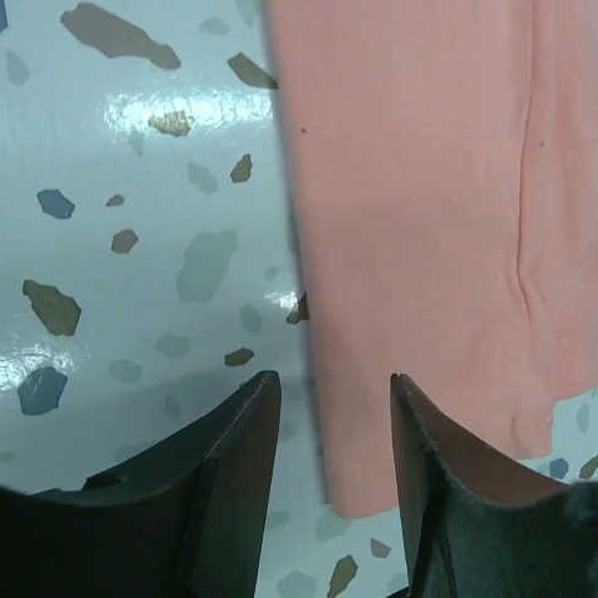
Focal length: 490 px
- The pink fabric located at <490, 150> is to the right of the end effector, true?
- yes
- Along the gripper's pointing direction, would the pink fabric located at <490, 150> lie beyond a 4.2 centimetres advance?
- yes
